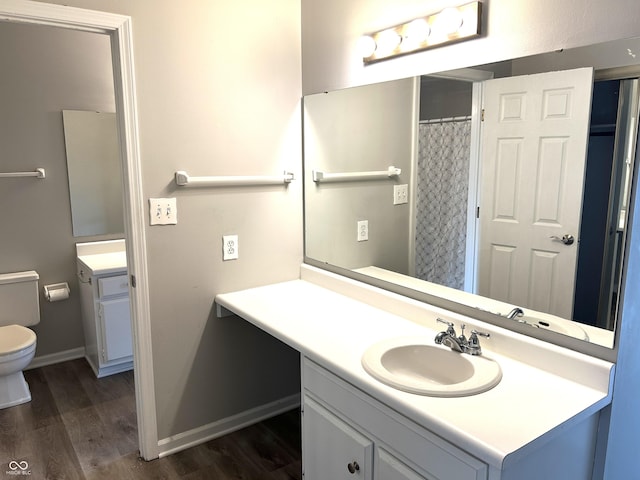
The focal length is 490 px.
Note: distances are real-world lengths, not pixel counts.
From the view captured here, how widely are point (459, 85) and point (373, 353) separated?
100 centimetres

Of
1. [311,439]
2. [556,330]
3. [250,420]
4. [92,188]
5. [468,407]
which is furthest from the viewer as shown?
[92,188]

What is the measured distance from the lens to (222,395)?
2.49 m

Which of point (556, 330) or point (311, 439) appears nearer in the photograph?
point (556, 330)

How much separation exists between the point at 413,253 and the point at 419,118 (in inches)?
21.9

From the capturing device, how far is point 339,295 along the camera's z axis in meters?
2.34

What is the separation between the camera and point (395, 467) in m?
1.43

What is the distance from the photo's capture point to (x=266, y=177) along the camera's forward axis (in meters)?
2.42

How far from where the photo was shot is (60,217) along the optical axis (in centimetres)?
324

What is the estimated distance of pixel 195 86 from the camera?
85.2 inches

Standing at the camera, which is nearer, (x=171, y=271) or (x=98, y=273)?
(x=171, y=271)

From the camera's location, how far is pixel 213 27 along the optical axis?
2176 millimetres

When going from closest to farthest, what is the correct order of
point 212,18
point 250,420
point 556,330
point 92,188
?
point 556,330 < point 212,18 < point 250,420 < point 92,188

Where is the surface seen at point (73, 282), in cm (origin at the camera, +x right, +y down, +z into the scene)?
(-169, 29, 336)

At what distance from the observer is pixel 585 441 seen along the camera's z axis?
1398 mm

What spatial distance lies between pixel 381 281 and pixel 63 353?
249 cm

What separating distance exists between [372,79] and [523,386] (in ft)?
4.49

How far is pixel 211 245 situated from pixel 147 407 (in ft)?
2.62

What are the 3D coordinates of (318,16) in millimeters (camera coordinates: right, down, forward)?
(-7, -1061, 2330)

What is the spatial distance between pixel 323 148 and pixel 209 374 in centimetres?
126

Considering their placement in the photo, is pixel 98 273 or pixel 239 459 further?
pixel 98 273

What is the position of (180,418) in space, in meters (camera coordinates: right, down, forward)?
(-0.67, 0.86, 2.37)

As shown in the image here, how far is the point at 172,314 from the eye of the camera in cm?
227
